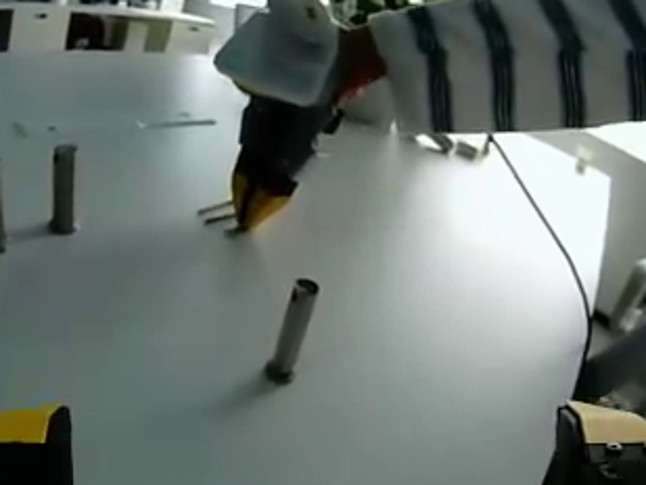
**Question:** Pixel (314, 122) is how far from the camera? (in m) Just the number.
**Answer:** 0.310

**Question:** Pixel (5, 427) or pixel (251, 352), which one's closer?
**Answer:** pixel (5, 427)

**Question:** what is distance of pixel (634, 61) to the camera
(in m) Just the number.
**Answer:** 0.228

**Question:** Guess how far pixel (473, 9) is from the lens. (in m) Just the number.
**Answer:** 0.263

